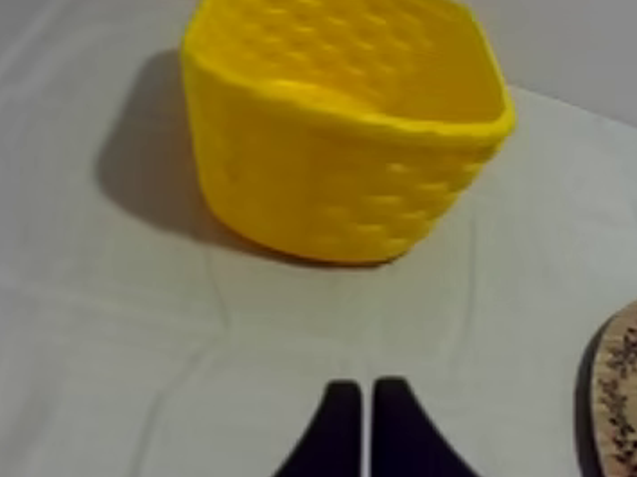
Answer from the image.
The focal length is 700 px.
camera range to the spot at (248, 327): 374 millimetres
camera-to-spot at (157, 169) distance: 461 millimetres
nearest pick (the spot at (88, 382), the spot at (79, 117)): The spot at (88, 382)
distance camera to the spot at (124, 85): 529 millimetres
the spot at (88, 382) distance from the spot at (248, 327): 94 millimetres
